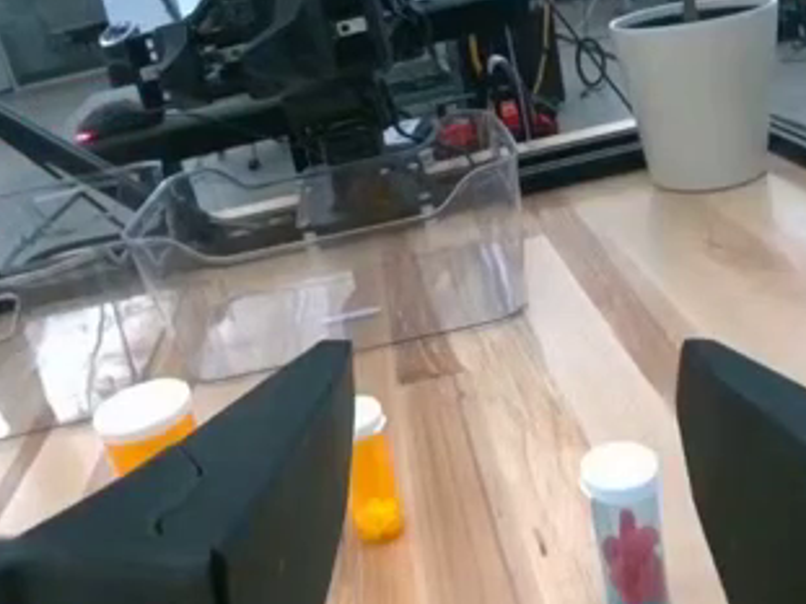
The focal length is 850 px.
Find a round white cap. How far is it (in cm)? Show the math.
Pixel: (618, 465)
Edge pixels: (581, 473), (656, 473)
Apparent span = 656 − 581 = 75 px
Actual span ≈ 2.6 cm
Distance = focal length × actual span ÷ apparent span = 850 × 2.6 ÷ 75 = 29.5 cm
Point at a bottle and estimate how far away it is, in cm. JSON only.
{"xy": [377, 511], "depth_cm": 37.7}
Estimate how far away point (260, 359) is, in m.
0.577
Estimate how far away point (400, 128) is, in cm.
73.7
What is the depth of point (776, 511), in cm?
7.7
